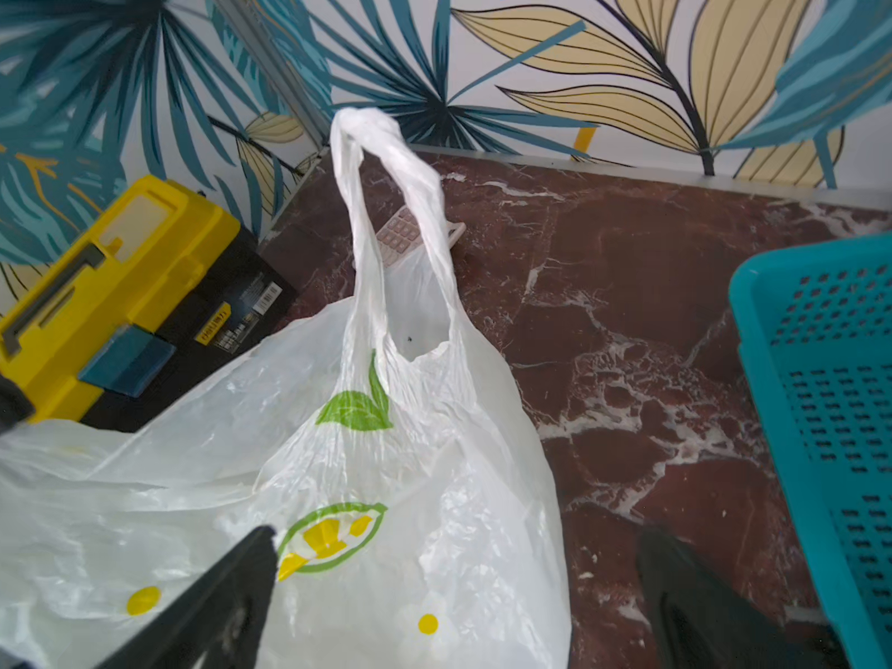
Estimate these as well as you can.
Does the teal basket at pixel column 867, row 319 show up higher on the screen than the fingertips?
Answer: Yes.
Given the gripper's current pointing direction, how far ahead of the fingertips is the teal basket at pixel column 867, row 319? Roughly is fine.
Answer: 8 in or so.
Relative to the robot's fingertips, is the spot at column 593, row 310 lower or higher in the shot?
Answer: The spot at column 593, row 310 is higher in the shot.
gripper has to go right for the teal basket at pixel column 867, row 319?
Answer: yes
